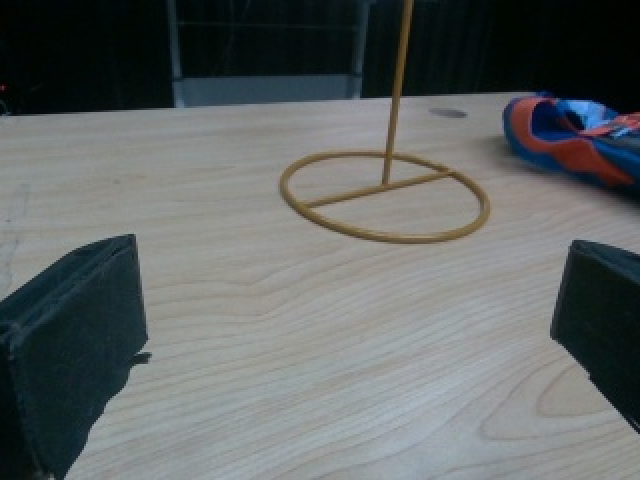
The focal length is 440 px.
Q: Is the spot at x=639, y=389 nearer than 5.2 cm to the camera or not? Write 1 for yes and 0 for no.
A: 0
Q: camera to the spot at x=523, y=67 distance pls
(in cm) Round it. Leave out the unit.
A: 149
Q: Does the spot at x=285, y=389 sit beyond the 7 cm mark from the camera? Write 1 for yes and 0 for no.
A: 1
